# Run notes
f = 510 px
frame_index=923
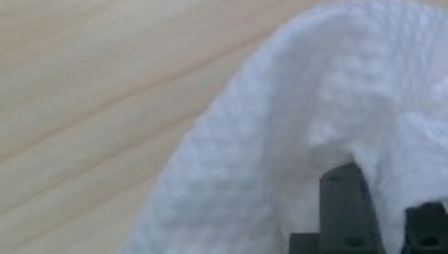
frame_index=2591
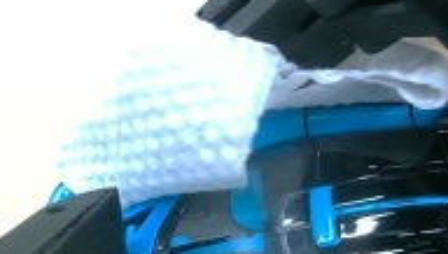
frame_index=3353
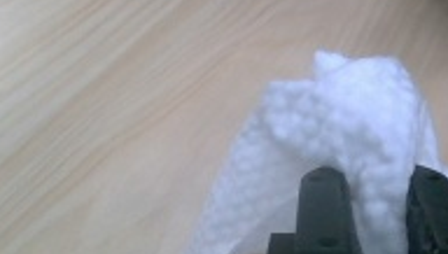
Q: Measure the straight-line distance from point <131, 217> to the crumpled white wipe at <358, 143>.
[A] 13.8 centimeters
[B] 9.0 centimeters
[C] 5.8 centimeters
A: B
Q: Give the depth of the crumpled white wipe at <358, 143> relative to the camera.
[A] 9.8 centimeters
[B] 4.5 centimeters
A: A
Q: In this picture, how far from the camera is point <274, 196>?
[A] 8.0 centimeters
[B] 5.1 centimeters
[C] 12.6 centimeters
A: C
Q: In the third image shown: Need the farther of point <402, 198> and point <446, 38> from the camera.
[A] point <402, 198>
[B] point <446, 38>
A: B
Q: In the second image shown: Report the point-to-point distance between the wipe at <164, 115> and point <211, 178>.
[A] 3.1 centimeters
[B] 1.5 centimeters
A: B
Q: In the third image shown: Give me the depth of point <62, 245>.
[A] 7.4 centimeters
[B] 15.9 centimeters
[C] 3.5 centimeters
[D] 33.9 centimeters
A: B
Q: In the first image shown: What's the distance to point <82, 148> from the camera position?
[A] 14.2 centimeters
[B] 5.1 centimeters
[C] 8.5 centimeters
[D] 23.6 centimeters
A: A
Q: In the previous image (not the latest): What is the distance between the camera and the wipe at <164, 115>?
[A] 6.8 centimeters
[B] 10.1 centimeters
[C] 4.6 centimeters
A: B
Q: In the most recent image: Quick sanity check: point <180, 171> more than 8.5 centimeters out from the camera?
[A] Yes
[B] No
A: A
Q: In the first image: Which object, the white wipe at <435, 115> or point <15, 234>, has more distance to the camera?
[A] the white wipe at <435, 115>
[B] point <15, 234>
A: B
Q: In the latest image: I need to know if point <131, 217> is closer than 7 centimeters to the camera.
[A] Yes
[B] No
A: B
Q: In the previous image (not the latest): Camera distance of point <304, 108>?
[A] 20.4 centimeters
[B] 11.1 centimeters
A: B
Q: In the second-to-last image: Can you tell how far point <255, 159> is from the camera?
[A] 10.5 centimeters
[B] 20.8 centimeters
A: A
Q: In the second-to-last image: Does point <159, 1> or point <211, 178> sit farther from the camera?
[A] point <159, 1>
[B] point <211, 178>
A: A
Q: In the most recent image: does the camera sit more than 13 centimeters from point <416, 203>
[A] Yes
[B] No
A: B
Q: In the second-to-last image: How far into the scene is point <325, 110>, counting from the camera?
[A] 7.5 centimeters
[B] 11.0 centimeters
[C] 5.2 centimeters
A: B
